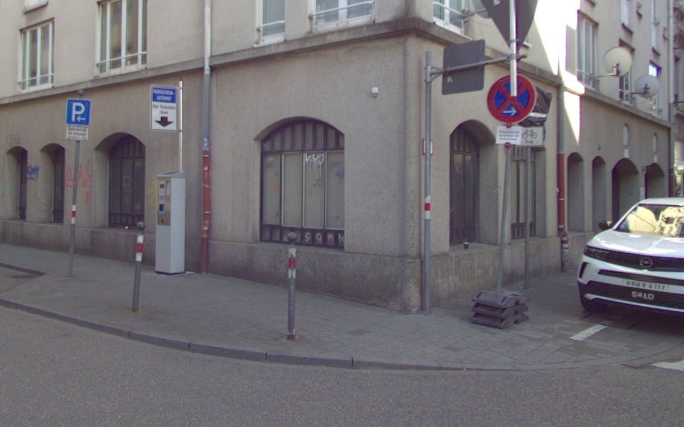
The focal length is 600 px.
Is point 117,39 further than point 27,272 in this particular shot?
Yes

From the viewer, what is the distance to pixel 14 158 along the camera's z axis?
45.9ft

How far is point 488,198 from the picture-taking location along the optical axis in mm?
10134

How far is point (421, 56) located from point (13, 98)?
34.4ft

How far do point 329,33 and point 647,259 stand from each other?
4740 mm

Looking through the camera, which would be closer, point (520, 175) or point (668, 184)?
point (520, 175)

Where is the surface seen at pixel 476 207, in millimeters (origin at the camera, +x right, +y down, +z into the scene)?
(2162, -122, 10272)

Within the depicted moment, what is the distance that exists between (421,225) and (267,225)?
260 cm

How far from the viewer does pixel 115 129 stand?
1123 centimetres

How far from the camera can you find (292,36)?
8704 millimetres

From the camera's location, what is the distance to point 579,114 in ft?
43.3

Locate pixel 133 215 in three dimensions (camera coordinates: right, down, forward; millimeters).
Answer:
(-4161, 64, 11507)

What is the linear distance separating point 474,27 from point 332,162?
115 inches

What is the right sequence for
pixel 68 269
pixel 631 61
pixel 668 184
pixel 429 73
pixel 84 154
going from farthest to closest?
pixel 668 184 → pixel 631 61 → pixel 84 154 → pixel 68 269 → pixel 429 73

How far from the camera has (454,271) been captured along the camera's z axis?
8526mm

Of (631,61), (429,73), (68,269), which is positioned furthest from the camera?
(631,61)

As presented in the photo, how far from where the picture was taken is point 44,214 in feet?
42.7

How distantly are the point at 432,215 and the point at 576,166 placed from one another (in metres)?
7.16

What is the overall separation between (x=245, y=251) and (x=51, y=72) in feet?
23.5

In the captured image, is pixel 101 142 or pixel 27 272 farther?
pixel 101 142

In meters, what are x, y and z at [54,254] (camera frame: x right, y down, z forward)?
(-6.23, 0.91, 12.26)

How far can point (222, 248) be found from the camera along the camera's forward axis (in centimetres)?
958

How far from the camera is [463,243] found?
995cm
